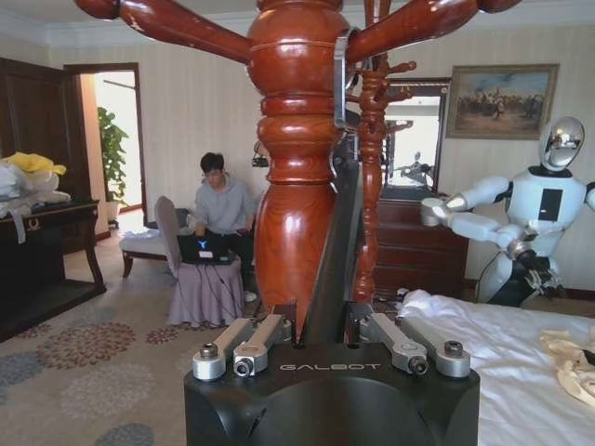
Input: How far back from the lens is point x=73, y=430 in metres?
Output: 1.65 m
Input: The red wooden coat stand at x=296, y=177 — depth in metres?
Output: 0.30 m
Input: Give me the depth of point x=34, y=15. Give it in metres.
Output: 3.72 m
